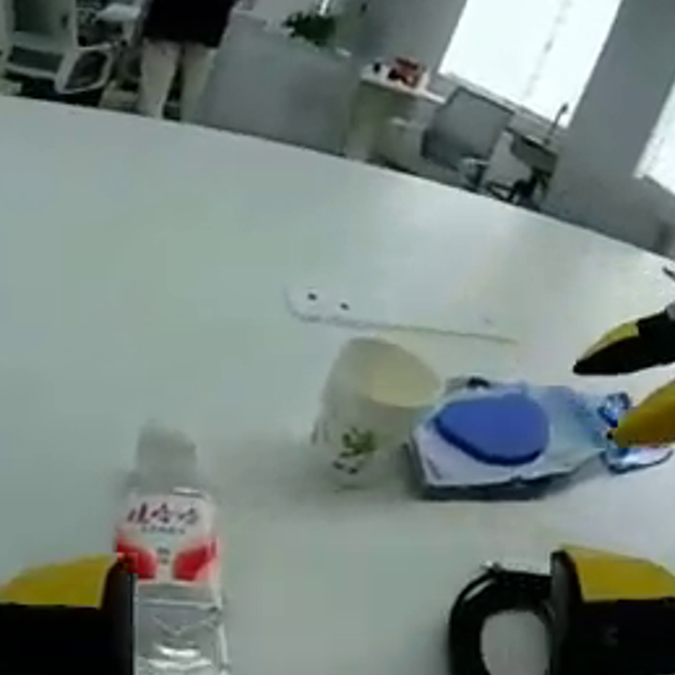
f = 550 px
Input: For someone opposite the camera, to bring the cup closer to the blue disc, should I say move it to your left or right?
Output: left
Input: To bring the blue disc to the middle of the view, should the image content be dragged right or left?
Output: left
